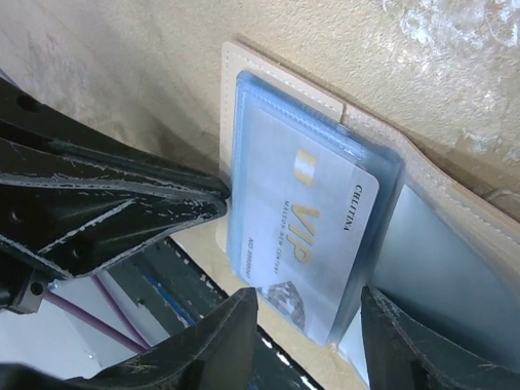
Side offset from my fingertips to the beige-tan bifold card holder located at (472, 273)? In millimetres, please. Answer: My estimate is 49 mm right.
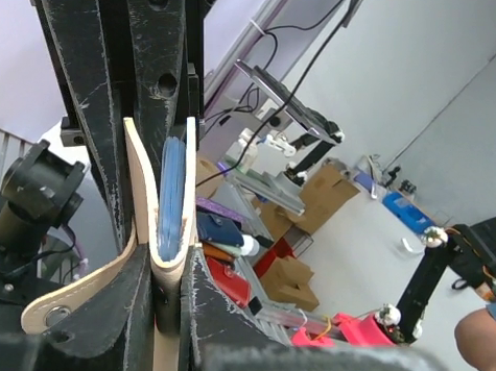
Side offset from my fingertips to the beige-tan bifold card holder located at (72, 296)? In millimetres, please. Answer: My estimate is 35 mm left.
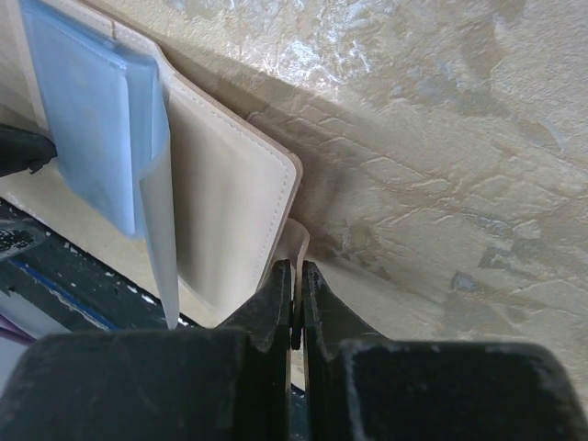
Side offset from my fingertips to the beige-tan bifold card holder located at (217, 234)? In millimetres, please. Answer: My estimate is 34 mm left.
